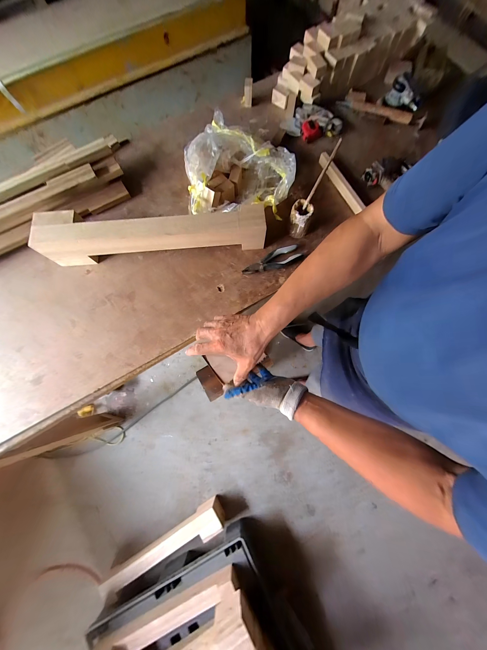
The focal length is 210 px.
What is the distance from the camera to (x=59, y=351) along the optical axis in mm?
614

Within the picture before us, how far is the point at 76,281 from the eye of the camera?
667 millimetres

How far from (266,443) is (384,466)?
3.342 ft

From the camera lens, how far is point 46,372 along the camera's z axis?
600mm

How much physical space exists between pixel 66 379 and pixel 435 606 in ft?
6.291

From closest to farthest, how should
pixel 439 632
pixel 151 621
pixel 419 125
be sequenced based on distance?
pixel 419 125
pixel 151 621
pixel 439 632

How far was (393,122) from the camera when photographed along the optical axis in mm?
721

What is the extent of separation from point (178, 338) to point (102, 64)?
146.3 cm

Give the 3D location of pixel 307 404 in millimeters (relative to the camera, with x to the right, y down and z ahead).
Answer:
(118, 147, 385)

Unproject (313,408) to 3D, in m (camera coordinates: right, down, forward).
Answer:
(0.127, 0.152, 0.376)

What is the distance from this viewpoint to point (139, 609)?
2.987 feet

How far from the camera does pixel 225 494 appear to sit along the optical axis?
3.728ft

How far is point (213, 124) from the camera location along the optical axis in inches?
25.61

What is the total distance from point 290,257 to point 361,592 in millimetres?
1631

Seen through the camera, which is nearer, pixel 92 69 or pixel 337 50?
pixel 337 50

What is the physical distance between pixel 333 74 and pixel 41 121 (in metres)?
1.606

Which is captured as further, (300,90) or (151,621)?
(151,621)

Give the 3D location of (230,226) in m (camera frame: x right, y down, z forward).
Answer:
(-0.037, -0.276, 0.586)

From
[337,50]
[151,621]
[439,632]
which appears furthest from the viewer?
[439,632]

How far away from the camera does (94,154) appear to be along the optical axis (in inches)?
25.06

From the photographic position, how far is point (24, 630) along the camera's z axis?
101.7 cm

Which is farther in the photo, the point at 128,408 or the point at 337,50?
the point at 128,408

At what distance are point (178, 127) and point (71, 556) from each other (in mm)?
2059
